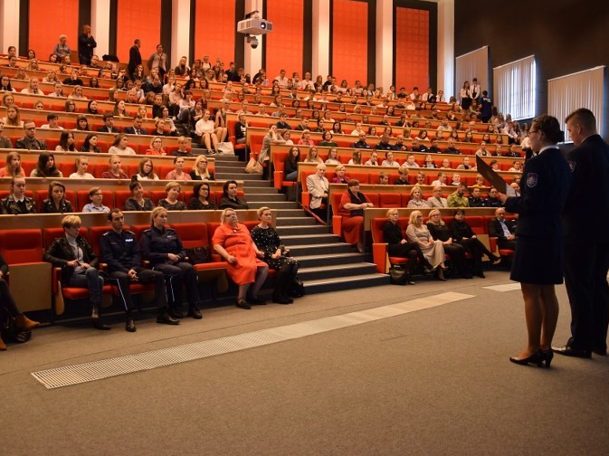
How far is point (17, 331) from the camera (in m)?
3.90
